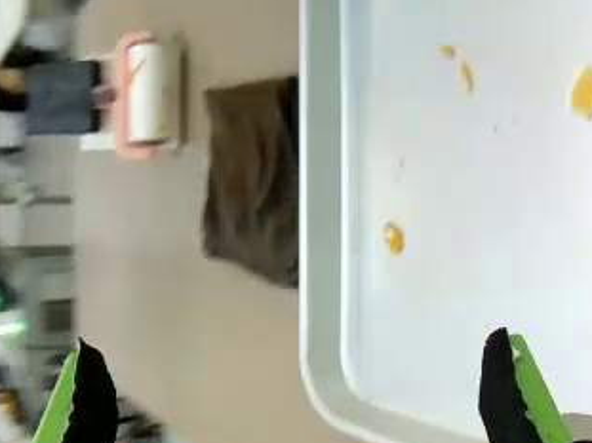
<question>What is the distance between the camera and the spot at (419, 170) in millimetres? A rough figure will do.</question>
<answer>approx. 425mm</answer>
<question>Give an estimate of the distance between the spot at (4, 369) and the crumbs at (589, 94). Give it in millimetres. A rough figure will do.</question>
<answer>approx. 2530mm</answer>
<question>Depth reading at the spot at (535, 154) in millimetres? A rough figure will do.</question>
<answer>approx. 348mm</answer>
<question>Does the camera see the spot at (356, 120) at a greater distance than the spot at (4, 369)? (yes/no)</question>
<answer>no</answer>
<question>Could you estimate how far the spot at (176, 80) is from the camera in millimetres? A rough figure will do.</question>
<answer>approx. 732mm</answer>
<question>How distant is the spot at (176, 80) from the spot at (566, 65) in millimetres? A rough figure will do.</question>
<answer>approx. 492mm</answer>
